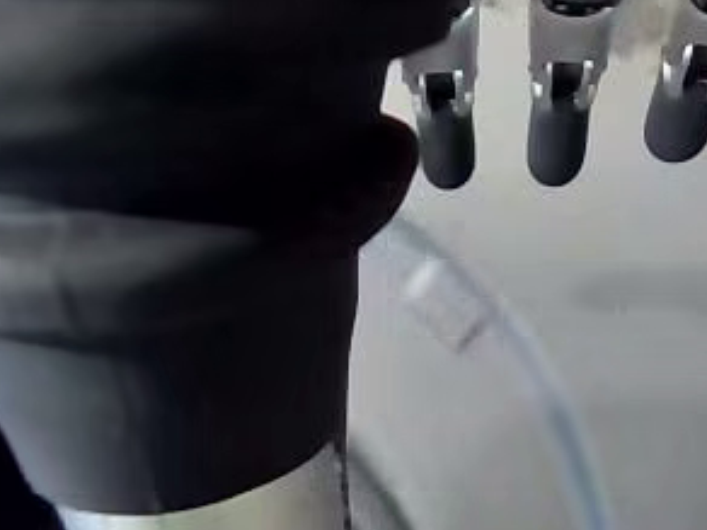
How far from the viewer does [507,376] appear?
252 mm

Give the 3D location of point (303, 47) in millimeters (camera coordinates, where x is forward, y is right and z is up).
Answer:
(54, -3, 15)

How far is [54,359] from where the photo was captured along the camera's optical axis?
63 millimetres

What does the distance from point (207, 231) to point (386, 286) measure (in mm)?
171

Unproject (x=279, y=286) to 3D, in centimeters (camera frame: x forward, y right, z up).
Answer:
(6.5, -0.6, -0.2)

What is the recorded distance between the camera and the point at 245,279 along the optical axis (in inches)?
2.44

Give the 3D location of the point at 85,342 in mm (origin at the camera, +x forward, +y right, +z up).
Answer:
(62, -21, -6)

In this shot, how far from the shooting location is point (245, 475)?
7.2 cm

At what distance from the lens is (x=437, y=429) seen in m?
0.241

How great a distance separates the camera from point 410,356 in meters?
0.234

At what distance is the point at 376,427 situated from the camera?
23.1 centimetres

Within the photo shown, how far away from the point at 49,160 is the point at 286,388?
1.13 inches

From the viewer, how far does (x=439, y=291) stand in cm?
23.8

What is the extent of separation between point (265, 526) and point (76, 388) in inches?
0.98

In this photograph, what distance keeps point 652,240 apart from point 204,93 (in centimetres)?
26.5

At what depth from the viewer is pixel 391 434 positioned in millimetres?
234

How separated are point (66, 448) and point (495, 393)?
0.652ft
